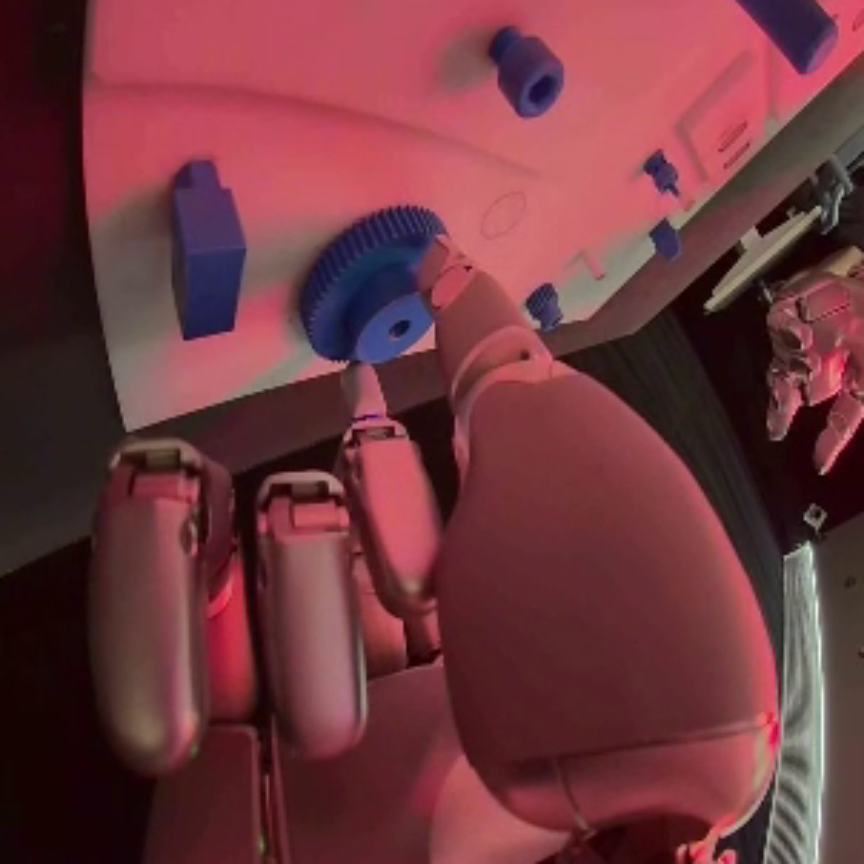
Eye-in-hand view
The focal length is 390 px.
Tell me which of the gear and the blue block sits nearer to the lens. the blue block
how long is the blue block 0.031 m
